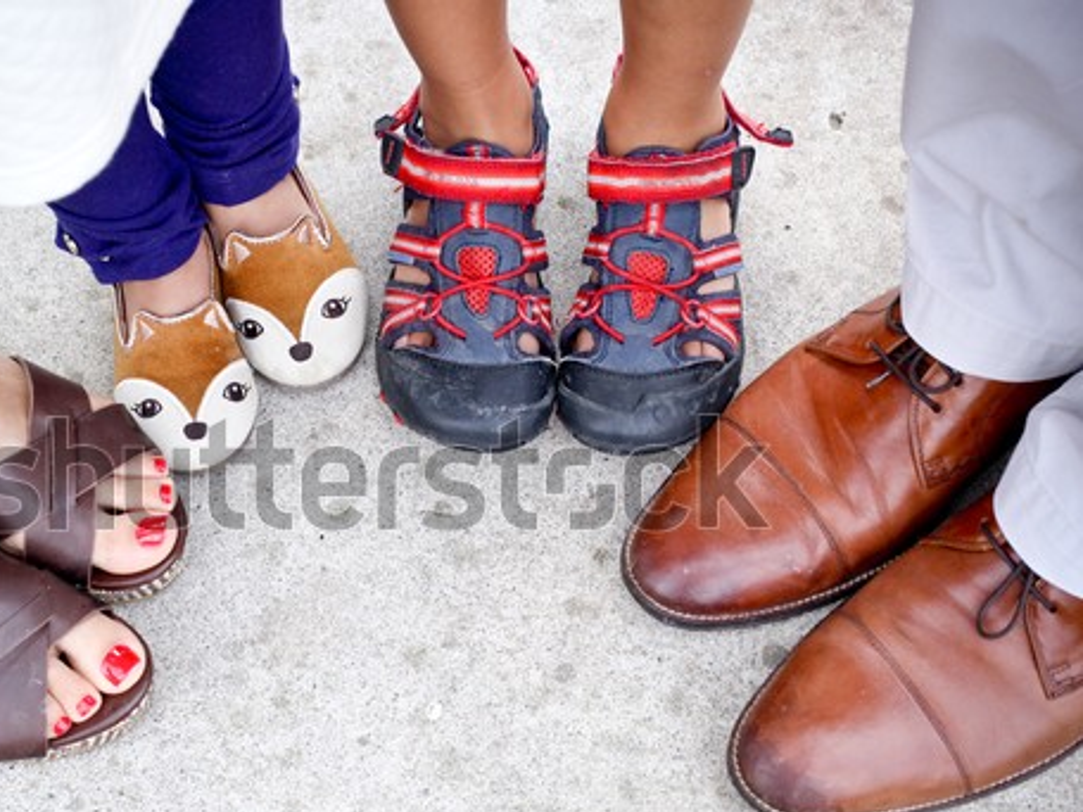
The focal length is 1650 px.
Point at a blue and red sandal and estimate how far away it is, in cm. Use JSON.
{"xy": [466, 288], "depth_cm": 77.7}
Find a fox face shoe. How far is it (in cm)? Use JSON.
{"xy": [295, 297], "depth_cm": 79.7}
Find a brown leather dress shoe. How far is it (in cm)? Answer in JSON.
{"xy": [818, 473], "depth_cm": 73.1}
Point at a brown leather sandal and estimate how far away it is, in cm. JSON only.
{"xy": [8, 483], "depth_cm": 74.7}
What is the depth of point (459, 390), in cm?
78.0
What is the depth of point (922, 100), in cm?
64.9
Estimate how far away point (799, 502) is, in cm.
73.1
